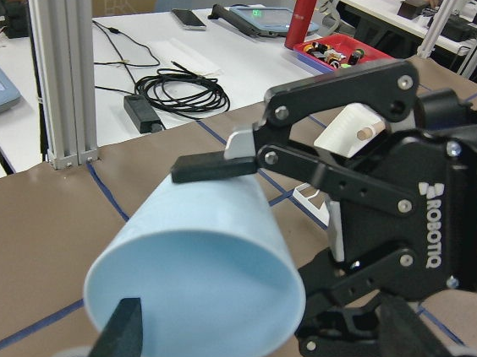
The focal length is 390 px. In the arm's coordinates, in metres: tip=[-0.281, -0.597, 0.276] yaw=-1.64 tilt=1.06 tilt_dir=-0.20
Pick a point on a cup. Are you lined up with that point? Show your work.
Cup: pixel (201, 252)
Where the gripper would land if it went straight down: (265, 305)
Offset right in the image: about -0.027 m
Offset up in the image: about 0.019 m
Image right, in the arm's axes = (cos(yaw), sin(yaw)) = (cos(-1.64), sin(-1.64)) = (-0.069, -0.998)
Image up, in the arm's axes = (-sin(yaw), cos(yaw)) = (0.998, -0.069)
Move = offset right * image right + offset up * image up = -0.027 * (-0.069, -0.998) + 0.019 * (0.998, -0.069) = (0.021, 0.026) m
Target = tip + move = (-0.281, -0.597) + (0.021, 0.026) = (-0.260, -0.571) m
Distance to move = sqrt(0.021^2 + 0.026^2) = 0.033 m
Lined up (within 0.02 m)? 0.033 >= 0.02, so no
